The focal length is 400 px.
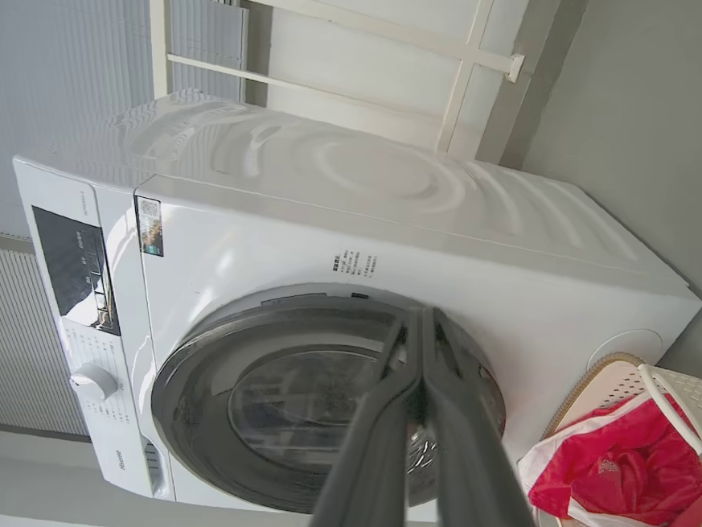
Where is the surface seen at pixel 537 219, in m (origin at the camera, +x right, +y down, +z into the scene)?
(0.295, -0.071, 0.599)

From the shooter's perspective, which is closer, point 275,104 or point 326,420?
point 326,420

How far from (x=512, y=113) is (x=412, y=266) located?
934 millimetres

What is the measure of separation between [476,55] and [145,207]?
1.11 metres

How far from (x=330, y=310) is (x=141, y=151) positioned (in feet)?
1.00

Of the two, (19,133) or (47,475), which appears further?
(47,475)

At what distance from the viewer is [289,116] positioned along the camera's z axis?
0.83 meters

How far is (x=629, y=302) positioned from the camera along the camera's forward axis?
46.3cm

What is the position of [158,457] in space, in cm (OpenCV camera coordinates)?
(-32.2, 32.5, 68.3)

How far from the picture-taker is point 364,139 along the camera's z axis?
2.600ft

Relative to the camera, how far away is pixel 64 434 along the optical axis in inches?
87.43

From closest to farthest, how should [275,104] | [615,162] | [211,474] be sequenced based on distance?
[211,474] → [615,162] → [275,104]

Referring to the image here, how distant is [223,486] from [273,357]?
28.9 centimetres

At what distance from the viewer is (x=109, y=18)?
1320 mm

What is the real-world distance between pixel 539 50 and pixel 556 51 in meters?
0.04

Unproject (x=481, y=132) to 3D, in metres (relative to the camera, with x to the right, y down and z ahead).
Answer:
(0.458, -0.465, 1.377)

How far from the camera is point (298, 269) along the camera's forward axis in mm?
472

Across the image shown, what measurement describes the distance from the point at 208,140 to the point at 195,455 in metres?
0.46

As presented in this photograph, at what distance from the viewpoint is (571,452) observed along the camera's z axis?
0.54 metres

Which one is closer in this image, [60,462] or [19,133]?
[19,133]

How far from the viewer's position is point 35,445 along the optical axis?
2.20 metres

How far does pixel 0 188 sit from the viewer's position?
1.62m

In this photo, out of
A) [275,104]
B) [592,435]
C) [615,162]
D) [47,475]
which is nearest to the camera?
[592,435]
